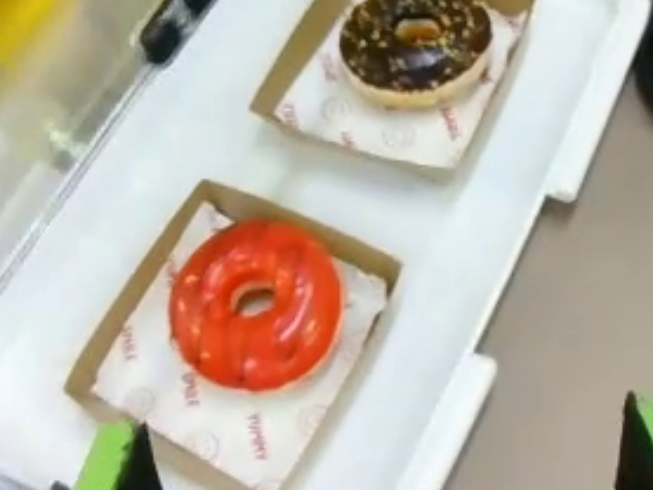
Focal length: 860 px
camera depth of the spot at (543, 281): 45.1 centimeters
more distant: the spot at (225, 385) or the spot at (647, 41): the spot at (647, 41)
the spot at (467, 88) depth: 50.1 centimeters
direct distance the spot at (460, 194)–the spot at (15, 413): 28.4 centimeters
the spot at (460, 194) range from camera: 47.7 centimeters
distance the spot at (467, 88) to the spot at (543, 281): 12.8 centimeters
